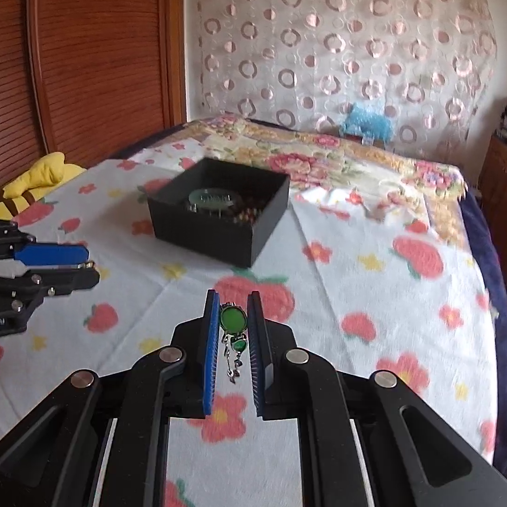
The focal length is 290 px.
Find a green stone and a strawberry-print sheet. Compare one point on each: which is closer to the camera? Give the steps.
Green stone: pixel (233, 319), depth ≈ 10.9 cm
Strawberry-print sheet: pixel (369, 294), depth ≈ 26.4 cm
Compare the depths: 10.9 < 26.4
Answer: green stone
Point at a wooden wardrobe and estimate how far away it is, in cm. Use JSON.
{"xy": [29, 28], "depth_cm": 56.1}
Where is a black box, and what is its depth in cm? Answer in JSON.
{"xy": [225, 240], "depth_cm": 28.6}
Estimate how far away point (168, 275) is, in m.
0.29
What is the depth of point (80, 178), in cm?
47.9
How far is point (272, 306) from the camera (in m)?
0.26
